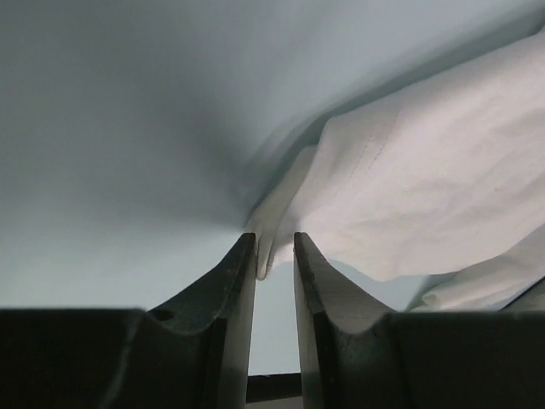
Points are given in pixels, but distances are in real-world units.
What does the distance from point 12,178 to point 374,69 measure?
0.115 m

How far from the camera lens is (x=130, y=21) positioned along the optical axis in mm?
89

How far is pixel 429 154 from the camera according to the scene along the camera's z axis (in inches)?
6.28

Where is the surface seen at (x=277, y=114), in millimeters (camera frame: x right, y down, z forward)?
(1, -30, 126)

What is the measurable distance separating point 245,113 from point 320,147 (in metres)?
0.032

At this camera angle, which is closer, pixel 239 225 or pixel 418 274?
pixel 239 225

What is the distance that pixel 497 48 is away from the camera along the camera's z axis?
0.150 metres

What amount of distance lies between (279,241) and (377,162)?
0.049 m

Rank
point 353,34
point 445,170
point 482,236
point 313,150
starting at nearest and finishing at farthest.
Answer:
point 353,34, point 313,150, point 445,170, point 482,236

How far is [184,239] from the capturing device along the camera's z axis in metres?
0.148

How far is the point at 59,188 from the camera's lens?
11.1cm

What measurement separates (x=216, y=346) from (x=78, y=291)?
0.114 meters

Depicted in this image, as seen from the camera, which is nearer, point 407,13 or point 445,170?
point 407,13

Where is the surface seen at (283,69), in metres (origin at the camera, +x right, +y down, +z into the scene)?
(0.003, -0.041, 0.116)

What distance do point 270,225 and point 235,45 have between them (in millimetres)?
70

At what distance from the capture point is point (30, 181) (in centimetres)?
10.5

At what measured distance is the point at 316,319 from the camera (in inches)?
2.76

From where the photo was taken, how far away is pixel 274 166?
14.2 cm

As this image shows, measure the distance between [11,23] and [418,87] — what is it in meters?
0.124

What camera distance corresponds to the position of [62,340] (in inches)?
1.29

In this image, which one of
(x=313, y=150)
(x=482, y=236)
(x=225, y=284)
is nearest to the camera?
(x=225, y=284)

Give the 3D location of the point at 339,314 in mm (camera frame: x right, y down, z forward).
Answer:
(13, 21, 74)

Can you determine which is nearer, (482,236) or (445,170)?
(445,170)
